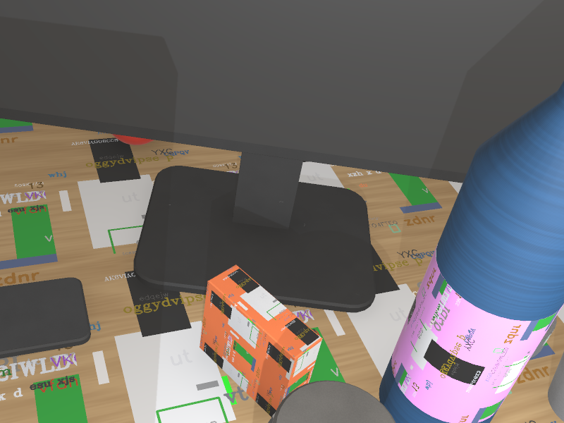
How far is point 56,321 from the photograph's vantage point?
558 millimetres

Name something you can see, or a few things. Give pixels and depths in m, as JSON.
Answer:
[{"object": "monitor", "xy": [280, 115], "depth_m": 0.585}, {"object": "box", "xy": [256, 338], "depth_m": 0.502}]

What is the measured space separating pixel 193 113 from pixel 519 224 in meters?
0.298

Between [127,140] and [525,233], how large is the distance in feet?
1.529

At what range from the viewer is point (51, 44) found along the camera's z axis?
0.548m

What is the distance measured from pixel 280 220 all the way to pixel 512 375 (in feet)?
0.895

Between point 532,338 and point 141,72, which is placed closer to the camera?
point 532,338

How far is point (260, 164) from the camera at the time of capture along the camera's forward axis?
24.85 inches

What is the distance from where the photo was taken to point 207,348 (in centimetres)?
56.1

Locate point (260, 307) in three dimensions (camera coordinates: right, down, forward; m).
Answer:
(-0.016, 0.070, 0.506)

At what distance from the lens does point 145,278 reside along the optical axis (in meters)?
0.606

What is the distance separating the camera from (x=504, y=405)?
574 millimetres

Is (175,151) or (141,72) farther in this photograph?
(175,151)

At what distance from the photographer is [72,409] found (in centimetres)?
51.1

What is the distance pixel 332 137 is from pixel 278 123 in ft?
0.158

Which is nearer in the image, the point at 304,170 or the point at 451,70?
the point at 451,70

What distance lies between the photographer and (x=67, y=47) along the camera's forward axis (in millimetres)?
549

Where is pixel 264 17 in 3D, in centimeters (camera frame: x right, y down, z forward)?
(-1.4, -14.7, 52.9)
